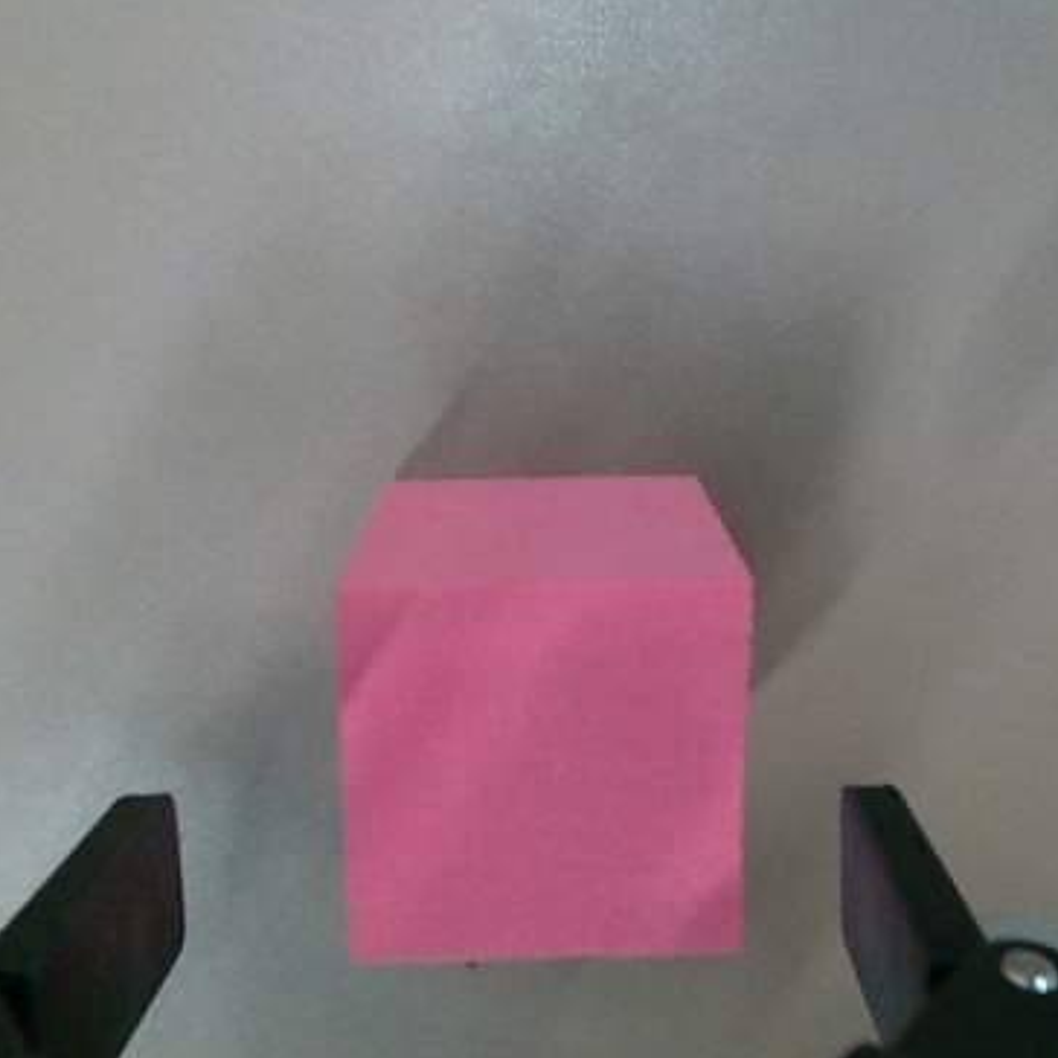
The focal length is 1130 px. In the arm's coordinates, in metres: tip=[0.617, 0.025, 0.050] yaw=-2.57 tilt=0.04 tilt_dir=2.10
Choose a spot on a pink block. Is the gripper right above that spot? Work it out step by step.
Pink block: pixel (544, 635)
Spot straight below the gripper: (514, 803)
Offset right in the image ≈ 0.006 m
Offset up in the image ≈ 0.027 m
Image right, in the arm's axes = (cos(yaw), sin(yaw)) = (cos(-2.57), sin(-2.57)) = (-0.841, -0.541)
Image up, in the arm's axes = (-sin(yaw), cos(yaw)) = (0.541, -0.841)
Move = offset right · image right + offset up · image up = 0.006 · (-0.841, -0.541) + 0.027 · (0.541, -0.841) = (0.010, -0.026) m
Goal = tip + move = (0.617, 0.025) + (0.010, -0.026) = (0.627, -0.001) m
Distance to move = √(0.010² + (-0.026)²) = 0.028 m
Lined up (within 0.02 m)? 0.028 ≥ 0.02, so no
